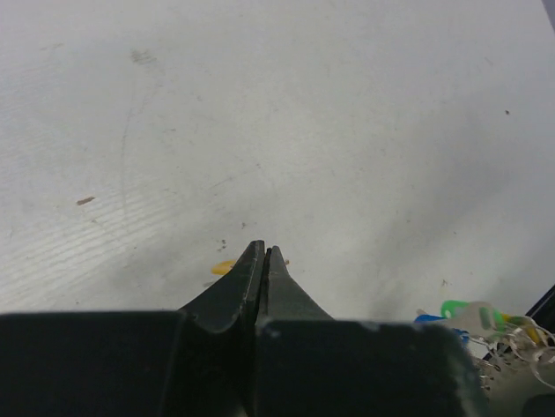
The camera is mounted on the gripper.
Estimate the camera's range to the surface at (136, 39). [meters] Estimated at 0.294 m.
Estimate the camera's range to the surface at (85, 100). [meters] Estimated at 0.273 m.
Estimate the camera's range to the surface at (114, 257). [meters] Estimated at 0.267 m.
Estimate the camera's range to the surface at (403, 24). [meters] Estimated at 0.421 m.
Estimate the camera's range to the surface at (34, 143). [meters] Estimated at 0.256 m.
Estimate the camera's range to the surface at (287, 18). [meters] Estimated at 0.356 m.
